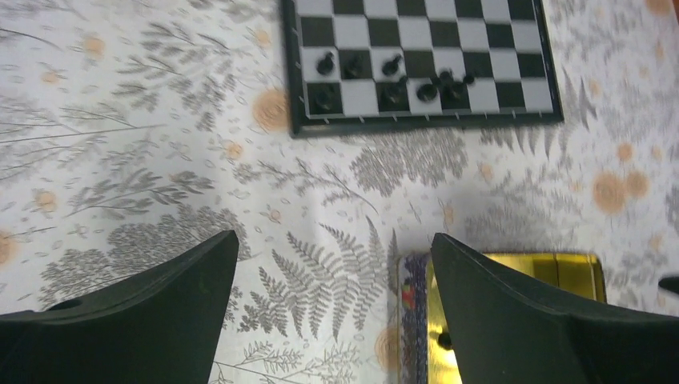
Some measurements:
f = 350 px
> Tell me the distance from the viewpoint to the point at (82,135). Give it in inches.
About 10.7 inches.
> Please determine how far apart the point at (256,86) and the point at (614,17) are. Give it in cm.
I'd say 43.4 centimetres.
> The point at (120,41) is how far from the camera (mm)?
Depth: 288 millimetres.
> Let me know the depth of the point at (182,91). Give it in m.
Estimated at 0.294 metres.
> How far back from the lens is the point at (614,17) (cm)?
Roughly 41.0 centimetres from the viewpoint.
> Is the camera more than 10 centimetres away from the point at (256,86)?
yes
